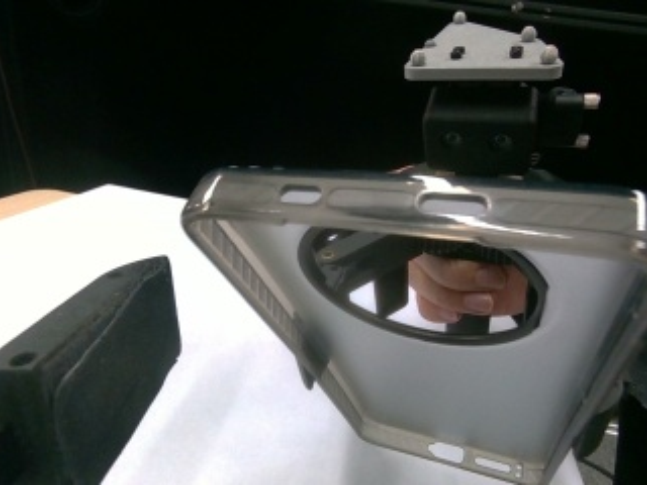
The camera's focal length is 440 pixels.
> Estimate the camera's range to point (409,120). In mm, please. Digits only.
1149
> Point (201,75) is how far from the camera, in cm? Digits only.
127.9
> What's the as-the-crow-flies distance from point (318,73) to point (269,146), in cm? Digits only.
25.3
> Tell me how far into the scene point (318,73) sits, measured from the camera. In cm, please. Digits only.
117.8
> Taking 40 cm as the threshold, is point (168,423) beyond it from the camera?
Nope.
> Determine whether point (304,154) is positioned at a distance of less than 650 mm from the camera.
Nope.
